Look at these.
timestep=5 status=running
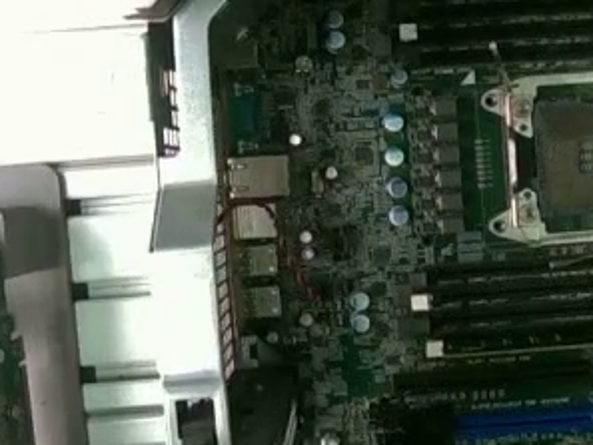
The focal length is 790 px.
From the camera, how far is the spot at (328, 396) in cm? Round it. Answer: Approx. 36 centimetres.
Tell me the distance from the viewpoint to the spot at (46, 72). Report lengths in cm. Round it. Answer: Approx. 38 centimetres.
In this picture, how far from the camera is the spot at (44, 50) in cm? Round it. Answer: Approx. 38 centimetres.
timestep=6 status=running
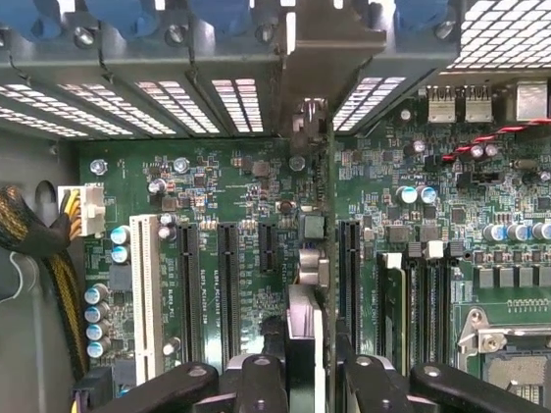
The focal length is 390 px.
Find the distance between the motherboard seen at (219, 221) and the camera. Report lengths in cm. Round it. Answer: Approx. 20 centimetres.
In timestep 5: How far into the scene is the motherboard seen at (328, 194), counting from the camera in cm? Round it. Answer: Approx. 35 centimetres.
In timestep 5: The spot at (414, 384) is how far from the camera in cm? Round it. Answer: Approx. 35 centimetres.
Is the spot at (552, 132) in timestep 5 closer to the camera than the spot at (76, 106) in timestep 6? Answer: No.
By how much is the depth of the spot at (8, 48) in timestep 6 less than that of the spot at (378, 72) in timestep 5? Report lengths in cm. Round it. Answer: 26 centimetres.
